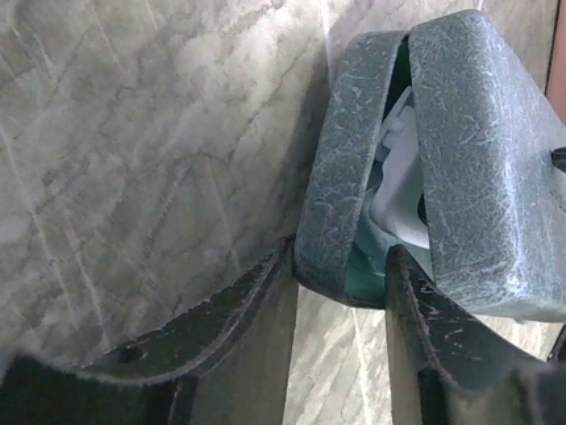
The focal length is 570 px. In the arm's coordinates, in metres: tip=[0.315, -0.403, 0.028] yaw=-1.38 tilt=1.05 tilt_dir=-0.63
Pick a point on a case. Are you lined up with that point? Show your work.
Case: pixel (492, 169)
Going straight down, the gripper lands at: (341, 251)
Offset right in the picture: about -0.003 m
Offset up in the picture: about 0.029 m
Picture right, in the arm's axes = (cos(yaw), sin(yaw)) = (cos(-1.38), sin(-1.38)) = (0.190, -0.982)
Picture up, in the arm's axes = (-sin(yaw), cos(yaw)) = (0.982, 0.190)
Move = offset right * picture right + offset up * picture up = -0.003 * (0.190, -0.982) + 0.029 * (0.982, 0.190) = (0.028, 0.008) m
Target = tip + move = (0.315, -0.403) + (0.028, 0.008) = (0.343, -0.395) m
Distance to move = sqrt(0.028^2 + 0.008^2) = 0.029 m
Lined up (within 0.02 m)? 0.029 >= 0.02, so no
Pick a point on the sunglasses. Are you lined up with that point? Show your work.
Sunglasses: pixel (396, 175)
Going straight down, the gripper lands at: (341, 251)
Offset right in the picture: about -0.003 m
Offset up in the picture: about 0.024 m
Picture right, in the arm's axes = (cos(yaw), sin(yaw)) = (cos(-1.38), sin(-1.38)) = (0.190, -0.982)
Picture up, in the arm's axes = (-sin(yaw), cos(yaw)) = (0.982, 0.190)
Move = offset right * picture right + offset up * picture up = -0.003 * (0.190, -0.982) + 0.024 * (0.982, 0.190) = (0.023, 0.008) m
Target = tip + move = (0.315, -0.403) + (0.023, 0.008) = (0.338, -0.395) m
Distance to move = sqrt(0.023^2 + 0.008^2) = 0.024 m
Lined up (within 0.02 m)? 0.024 >= 0.02, so no
